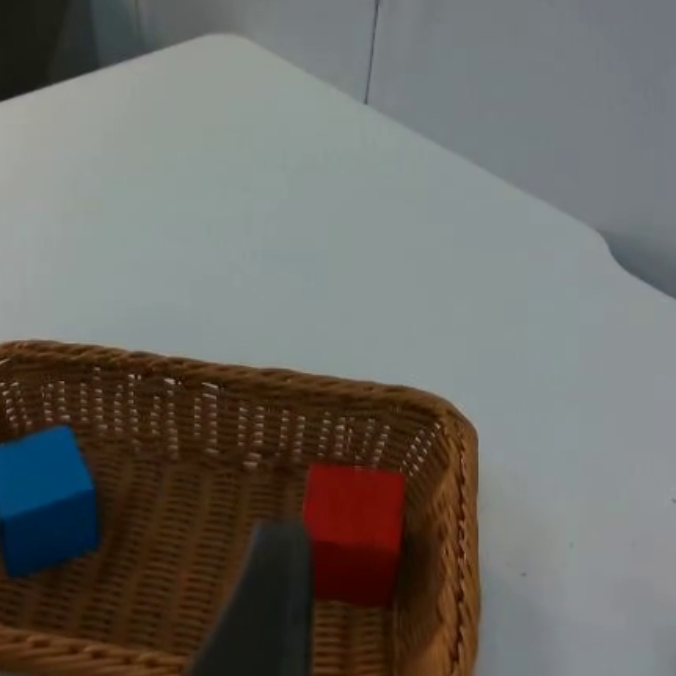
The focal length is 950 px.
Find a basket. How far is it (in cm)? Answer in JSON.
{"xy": [198, 449], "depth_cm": 57.0}
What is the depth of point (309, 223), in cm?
77.7
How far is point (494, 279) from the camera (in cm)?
72.9
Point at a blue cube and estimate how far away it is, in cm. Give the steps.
Position in the image: (38, 480)
Edges: (22, 438), (60, 561)
Span in pixels = √((60 - 22)² + (561 - 438)²) = 129 px
Actual span ≈ 6.9 cm
Distance from the camera = focal length · actual span / span in pixels = 950 · 6.9 / 129 = 50.8 cm
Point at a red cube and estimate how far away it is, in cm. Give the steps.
Position in the image: (352, 512)
Edges: (345, 601), (357, 468)
Span in pixels = √((357 - 345)² + (601 - 468)²) = 134 px
Actual span ≈ 6.9 cm
Distance from the camera = focal length · actual span / span in pixels = 950 · 6.9 / 134 = 48.9 cm
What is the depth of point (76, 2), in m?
1.294
